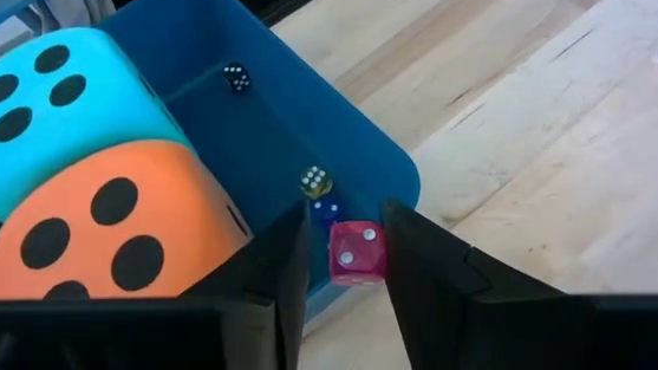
Question: Between the orange-red die located at (129, 226) and the turquoise die located at (60, 102), which sits farther from the robot's fingertips?
Answer: The turquoise die

Question: Could you check if the small red die located at (357, 235) is to the left or right of the orange-red die located at (129, 226) in this image?
Answer: Right

Question: which way does the turquoise die located at (60, 102) move in the image to get to the small red die located at (357, 235), up or down?
Answer: Down

Question: When the small red die located at (357, 235) is the comparison point, does the turquoise die located at (60, 102) sit closer to the camera or farther from it?
Answer: Farther

